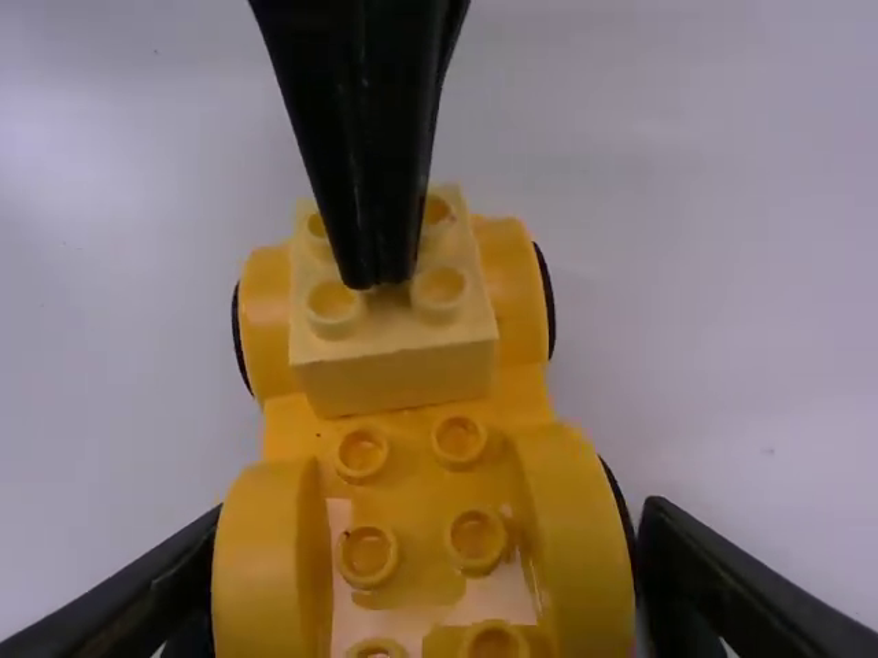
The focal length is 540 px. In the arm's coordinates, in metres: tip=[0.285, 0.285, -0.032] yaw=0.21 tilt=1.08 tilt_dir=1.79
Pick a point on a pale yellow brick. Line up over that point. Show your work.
Pale yellow brick: pixel (390, 363)
Spot straight below the gripper: (444, 532)
Error right in the image ≈ -0.008 m
Error up in the image ≈ 0.018 m
Image right, in the arm's axes = (cos(yaw), sin(yaw)) = (cos(0.21), sin(0.21)) = (0.978, 0.208)
Image up, in the arm's axes = (-sin(yaw), cos(yaw)) = (-0.208, 0.978)
Move = error right * image right + error up * image up = -0.008 * (0.978, 0.208) + 0.018 * (-0.208, 0.978) = (-0.012, 0.016) m
New position = tip + move = (0.285, 0.285) + (-0.012, 0.016) = (0.273, 0.301) m
Distance to move = sqrt((-0.012)^2 + 0.016^2) = 0.02000 m
Lined up before the move (within 0.02 m)? 0.02000 >= 0.02, so no
